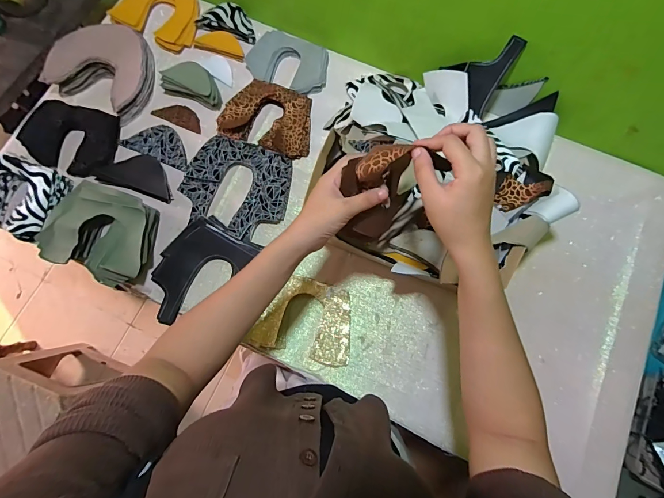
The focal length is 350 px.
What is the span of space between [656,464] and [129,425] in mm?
803

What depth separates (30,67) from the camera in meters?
0.724

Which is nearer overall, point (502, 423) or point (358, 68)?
point (502, 423)

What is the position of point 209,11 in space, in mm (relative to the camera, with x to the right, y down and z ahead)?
(-250, -484, 704)

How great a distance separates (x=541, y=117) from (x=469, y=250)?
437 mm

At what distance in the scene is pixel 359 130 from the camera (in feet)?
2.082

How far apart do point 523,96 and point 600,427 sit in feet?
1.827

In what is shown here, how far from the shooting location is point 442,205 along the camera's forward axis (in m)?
0.323

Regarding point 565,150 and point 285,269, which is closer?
point 285,269

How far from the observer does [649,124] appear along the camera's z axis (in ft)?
1.862

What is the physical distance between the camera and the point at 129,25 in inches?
27.81

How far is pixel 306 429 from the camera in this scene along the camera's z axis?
27.0 cm

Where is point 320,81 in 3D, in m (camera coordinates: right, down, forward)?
(-0.023, -0.330, 0.681)

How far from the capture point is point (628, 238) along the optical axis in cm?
60.0

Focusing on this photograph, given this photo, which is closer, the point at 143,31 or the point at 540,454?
the point at 540,454

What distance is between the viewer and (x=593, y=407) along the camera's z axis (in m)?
0.538

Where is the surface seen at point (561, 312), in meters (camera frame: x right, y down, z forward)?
(0.386, 0.108, 0.582)

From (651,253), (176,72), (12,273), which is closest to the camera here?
(651,253)

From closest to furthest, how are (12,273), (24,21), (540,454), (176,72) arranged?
1. (540,454)
2. (176,72)
3. (24,21)
4. (12,273)

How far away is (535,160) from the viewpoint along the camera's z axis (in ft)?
1.955

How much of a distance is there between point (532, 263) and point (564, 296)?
0.073 meters

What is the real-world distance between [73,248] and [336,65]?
0.595 metres

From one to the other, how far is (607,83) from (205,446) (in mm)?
719
